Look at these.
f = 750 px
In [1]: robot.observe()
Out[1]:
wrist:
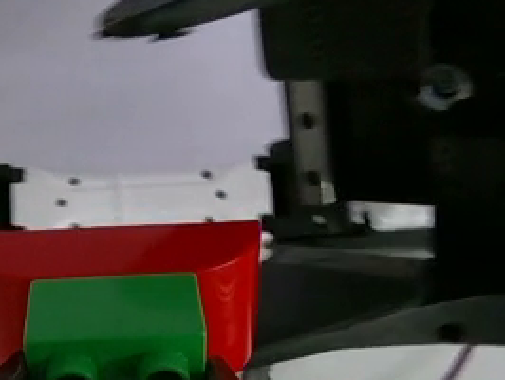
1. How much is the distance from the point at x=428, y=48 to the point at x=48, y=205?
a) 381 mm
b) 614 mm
a)
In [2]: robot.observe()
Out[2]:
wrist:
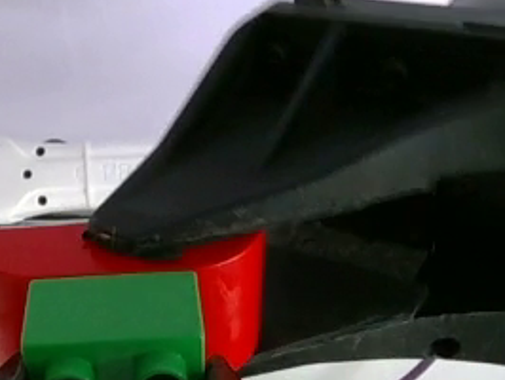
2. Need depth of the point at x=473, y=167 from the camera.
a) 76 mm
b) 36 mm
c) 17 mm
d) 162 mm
d)
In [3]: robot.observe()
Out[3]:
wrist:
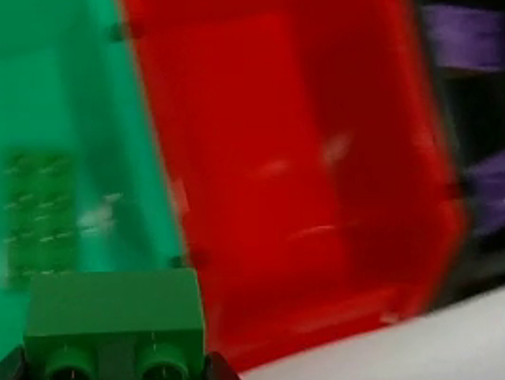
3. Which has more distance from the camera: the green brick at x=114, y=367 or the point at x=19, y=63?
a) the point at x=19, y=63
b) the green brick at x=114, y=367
a)
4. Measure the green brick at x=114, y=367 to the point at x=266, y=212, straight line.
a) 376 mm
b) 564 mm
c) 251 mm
c)
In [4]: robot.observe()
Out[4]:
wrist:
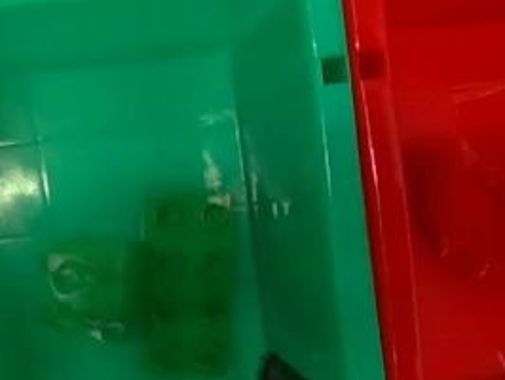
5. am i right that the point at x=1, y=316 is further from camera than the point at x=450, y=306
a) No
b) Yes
a)
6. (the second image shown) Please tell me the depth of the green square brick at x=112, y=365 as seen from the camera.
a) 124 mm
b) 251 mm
a)
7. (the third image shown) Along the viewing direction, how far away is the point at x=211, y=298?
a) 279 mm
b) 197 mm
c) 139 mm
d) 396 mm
a)
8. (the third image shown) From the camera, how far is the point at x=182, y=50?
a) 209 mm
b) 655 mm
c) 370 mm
c)
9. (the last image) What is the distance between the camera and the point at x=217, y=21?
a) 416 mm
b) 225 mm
b)
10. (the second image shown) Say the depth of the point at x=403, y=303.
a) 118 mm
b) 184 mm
b)
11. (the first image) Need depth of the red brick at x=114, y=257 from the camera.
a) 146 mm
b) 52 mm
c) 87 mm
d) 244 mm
a)
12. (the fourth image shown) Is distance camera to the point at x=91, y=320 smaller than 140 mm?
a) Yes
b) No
b)
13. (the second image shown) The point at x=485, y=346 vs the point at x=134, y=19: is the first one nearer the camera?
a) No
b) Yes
b)
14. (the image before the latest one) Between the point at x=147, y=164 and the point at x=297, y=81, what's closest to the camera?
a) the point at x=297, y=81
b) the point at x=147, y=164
b)
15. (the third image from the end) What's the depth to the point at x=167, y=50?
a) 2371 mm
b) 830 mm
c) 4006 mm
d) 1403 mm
b)
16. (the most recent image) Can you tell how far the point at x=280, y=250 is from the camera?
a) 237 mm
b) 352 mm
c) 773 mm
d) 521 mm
a)
